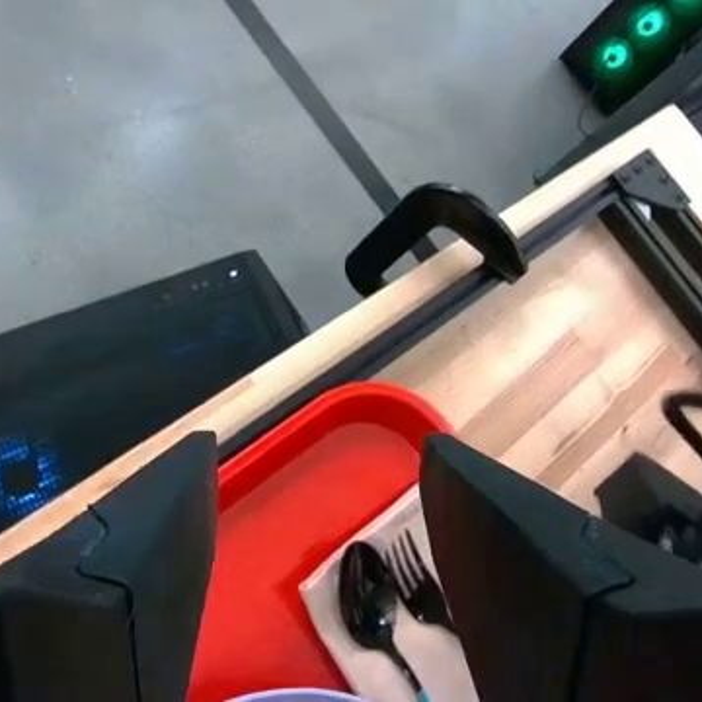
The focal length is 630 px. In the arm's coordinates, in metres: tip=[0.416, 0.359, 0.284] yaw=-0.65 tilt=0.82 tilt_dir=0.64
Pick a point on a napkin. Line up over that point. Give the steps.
Napkin: at (429, 646)
Spot straight below the gripper: (154, 588)
Gap right in the picture ~ 0.164 m
Gap up in the picture ~ -0.030 m
Picture right, in the arm's axes = (cos(yaw), sin(yaw)) = (cos(-0.65), sin(-0.65)) = (0.796, -0.605)
Picture up, in the arm's axes = (-sin(yaw), cos(yaw)) = (0.605, 0.796)
Move = gap right * picture right + gap up * picture up = 0.164 * (0.796, -0.605) + (-0.030) * (0.605, 0.796) = (0.112, -0.123) m
Target = tip + move = (0.416, 0.359) + (0.112, -0.123) = (0.528, 0.236) m
Distance to move = sqrt(0.112**2 + (-0.123)**2) = 0.166 m
Lined up before the move (within 0.02 m)? 0.166 >= 0.02, so no
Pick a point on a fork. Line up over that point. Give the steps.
Fork: at (420, 593)
Spot straight below the gripper: (154, 588)
Gap right in the picture ~ 0.159 m
Gap up in the picture ~ -0.001 m
Picture right, in the arm's axes = (cos(yaw), sin(yaw)) = (cos(-0.65), sin(-0.65)) = (0.796, -0.605)
Picture up, in the arm's axes = (-sin(yaw), cos(yaw)) = (0.605, 0.796)
Move = gap right * picture right + gap up * picture up = 0.159 * (0.796, -0.605) + (-0.001) * (0.605, 0.796) = (0.126, -0.097) m
Target = tip + move = (0.416, 0.359) + (0.126, -0.097) = (0.542, 0.262) m
Distance to move = sqrt(0.126**2 + (-0.097)**2) = 0.159 m
Lined up before the move (within 0.02 m)? 0.159 >= 0.02, so no
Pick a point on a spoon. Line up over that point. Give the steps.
Spoon: at (365, 585)
Spot straight below the gripper: (154, 588)
Gap right in the picture ~ 0.114 m
Gap up in the picture ~ 0.002 m
Picture right, in the arm's axes = (cos(yaw), sin(yaw)) = (cos(-0.65), sin(-0.65)) = (0.796, -0.605)
Picture up, in the arm's axes = (-sin(yaw), cos(yaw)) = (0.605, 0.796)
Move = gap right * picture right + gap up * picture up = 0.114 * (0.796, -0.605) + 0.002 * (0.605, 0.796) = (0.092, -0.067) m
Target = tip + move = (0.416, 0.359) + (0.092, -0.067) = (0.508, 0.292) m
Distance to move = sqrt(0.092**2 + (-0.067)**2) = 0.114 m
Lined up before the move (within 0.02 m)? 0.114 >= 0.02, so no
